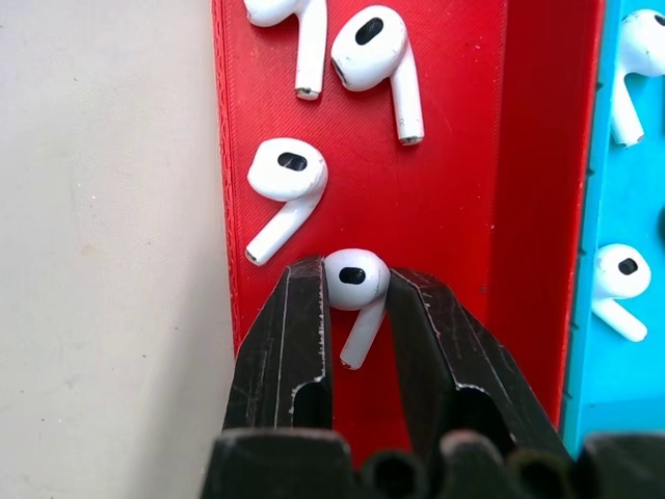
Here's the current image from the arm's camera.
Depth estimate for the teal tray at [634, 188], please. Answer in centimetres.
Roughly 12.5cm.
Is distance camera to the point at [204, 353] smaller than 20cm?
Yep.
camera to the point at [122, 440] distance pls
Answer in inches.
Roughly 5.1in.
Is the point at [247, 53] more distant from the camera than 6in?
Nope.
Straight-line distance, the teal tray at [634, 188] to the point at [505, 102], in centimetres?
Roughly 5.1cm.
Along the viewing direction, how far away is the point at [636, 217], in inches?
Roughly 5.0in.
